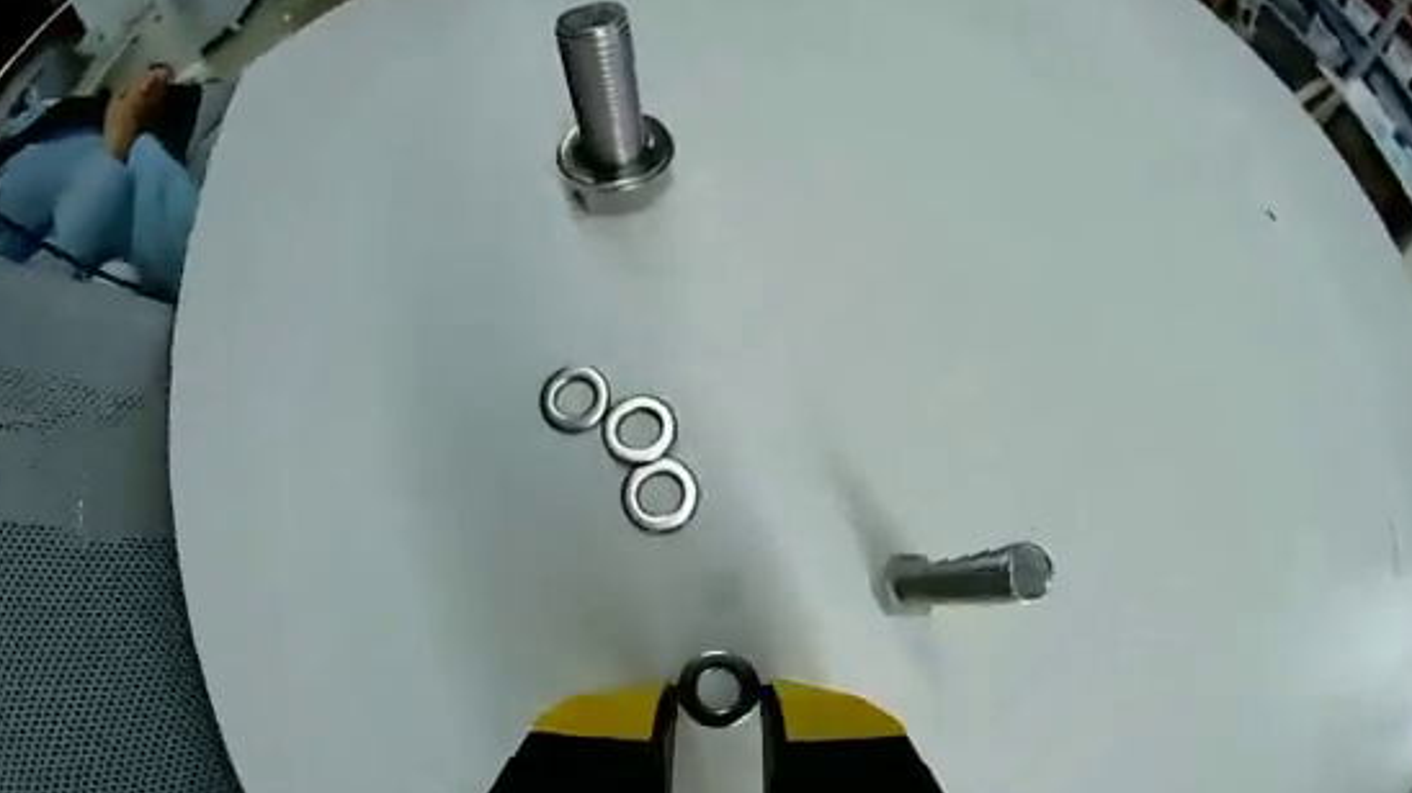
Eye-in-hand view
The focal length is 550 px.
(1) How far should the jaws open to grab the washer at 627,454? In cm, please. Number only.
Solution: 1.9
